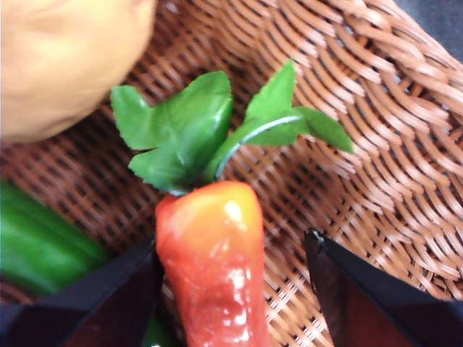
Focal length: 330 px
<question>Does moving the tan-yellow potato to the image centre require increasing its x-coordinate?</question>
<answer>yes</answer>
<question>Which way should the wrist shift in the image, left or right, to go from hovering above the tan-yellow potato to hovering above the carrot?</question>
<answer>right</answer>
